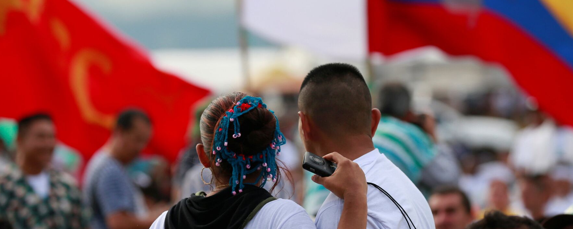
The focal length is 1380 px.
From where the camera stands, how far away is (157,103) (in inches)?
567

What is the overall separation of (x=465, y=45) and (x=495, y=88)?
46.4 m

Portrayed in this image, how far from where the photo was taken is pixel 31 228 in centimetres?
995

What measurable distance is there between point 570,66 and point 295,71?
41226 millimetres

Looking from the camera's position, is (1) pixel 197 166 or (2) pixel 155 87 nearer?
(1) pixel 197 166

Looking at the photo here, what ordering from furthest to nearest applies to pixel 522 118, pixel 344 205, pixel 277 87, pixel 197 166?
pixel 277 87 > pixel 522 118 > pixel 197 166 > pixel 344 205

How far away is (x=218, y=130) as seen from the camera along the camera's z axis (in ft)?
15.6

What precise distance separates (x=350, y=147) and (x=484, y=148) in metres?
26.0

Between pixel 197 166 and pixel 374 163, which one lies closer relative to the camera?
pixel 374 163

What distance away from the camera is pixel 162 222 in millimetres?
4978

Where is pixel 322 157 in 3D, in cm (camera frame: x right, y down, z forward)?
(12, 15, 475)

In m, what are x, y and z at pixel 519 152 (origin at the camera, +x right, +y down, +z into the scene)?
(3.17, 0.51, 18.79)

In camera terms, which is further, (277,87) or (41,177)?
(277,87)

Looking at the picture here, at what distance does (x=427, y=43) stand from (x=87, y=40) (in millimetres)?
3283

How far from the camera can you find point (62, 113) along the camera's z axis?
12.9 metres

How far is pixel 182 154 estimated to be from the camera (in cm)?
1130

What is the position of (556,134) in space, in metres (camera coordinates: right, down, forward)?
(3.45, 0.26, 17.65)

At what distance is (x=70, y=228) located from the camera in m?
10.5

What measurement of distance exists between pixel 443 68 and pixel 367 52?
59480 millimetres

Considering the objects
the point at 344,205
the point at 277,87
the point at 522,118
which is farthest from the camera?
the point at 277,87

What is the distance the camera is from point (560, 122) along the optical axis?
1302 centimetres

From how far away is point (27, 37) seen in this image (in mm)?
12344

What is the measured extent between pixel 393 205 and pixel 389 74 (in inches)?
2251
